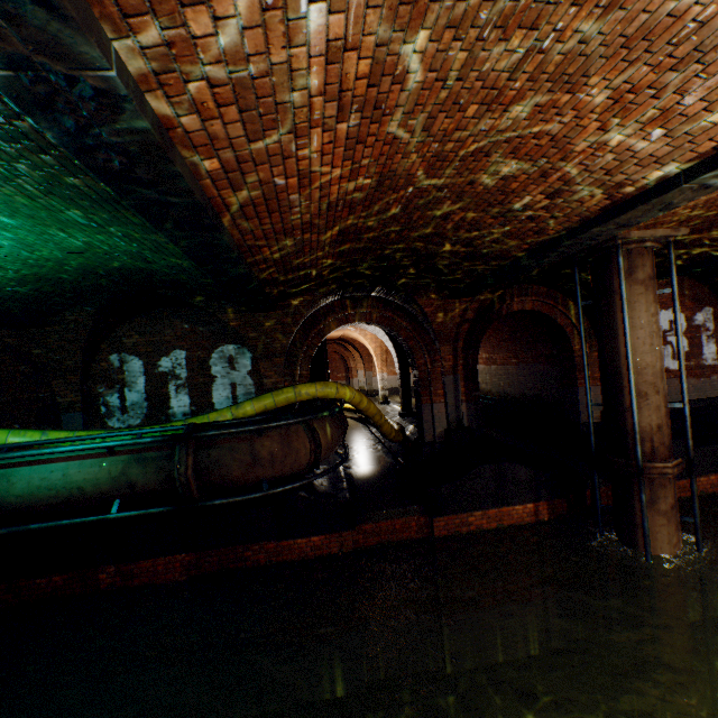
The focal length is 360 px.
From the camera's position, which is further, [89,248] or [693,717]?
[693,717]

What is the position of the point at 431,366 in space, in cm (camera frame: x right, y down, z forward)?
(208, 21, 1034)

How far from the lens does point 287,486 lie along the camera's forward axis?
5.95 metres

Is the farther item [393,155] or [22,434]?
[22,434]

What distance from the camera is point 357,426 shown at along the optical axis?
55.9 feet

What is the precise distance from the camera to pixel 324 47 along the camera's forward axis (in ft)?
6.61

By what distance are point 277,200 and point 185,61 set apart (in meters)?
1.76

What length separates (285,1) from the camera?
1.70m

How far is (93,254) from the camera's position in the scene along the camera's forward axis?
16.8 ft

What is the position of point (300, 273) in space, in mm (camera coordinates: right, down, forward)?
(-1079, -1573, 6578)

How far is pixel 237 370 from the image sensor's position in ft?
32.0

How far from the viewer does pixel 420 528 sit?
8242mm

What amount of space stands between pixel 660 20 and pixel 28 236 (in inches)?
246

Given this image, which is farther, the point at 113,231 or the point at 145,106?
the point at 113,231

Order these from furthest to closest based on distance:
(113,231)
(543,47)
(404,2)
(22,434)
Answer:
(22,434)
(113,231)
(543,47)
(404,2)

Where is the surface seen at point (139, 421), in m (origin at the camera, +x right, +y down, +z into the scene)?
(-5.75, 1.63, 9.41)

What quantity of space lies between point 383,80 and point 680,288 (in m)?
13.8

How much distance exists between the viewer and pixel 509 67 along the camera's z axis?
2426 mm

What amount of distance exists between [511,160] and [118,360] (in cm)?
992

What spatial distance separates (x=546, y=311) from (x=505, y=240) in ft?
21.1

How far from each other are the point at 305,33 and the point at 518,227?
4082mm

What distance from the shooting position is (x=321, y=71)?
7.12ft

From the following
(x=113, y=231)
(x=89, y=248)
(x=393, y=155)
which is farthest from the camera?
(x=89, y=248)
